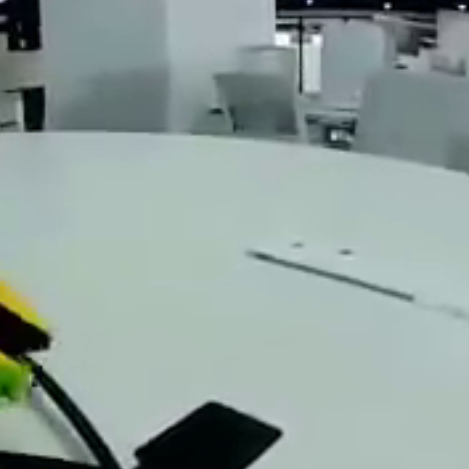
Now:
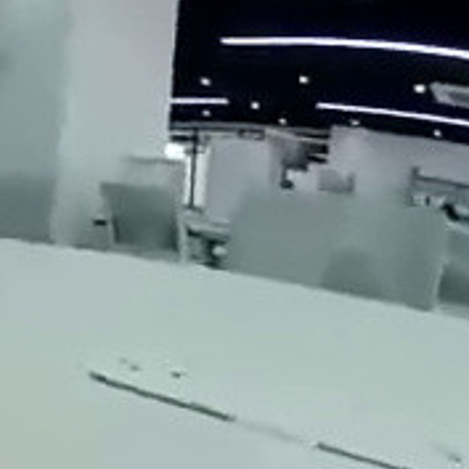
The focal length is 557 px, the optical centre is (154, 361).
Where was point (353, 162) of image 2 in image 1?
[463, 47]
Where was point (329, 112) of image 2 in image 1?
out of view
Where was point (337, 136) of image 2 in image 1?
[445, 20]
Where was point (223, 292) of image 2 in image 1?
[367, 173]
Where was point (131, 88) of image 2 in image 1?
out of view
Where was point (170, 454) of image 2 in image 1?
[358, 335]
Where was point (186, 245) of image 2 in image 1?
[305, 131]
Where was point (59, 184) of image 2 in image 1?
[171, 78]
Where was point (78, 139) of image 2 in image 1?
[183, 33]
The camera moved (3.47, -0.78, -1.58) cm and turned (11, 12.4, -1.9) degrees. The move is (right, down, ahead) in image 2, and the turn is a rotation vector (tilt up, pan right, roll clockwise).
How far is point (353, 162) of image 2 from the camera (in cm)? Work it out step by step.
Same point in image 1: (463, 47)
Lens distortion: too large to triangulate
Depth by eye ≈ 596.8 cm
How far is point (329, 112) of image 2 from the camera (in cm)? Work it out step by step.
Same point in image 1: out of view, so can't triangulate
Depth by eye ≈ 575.0 cm
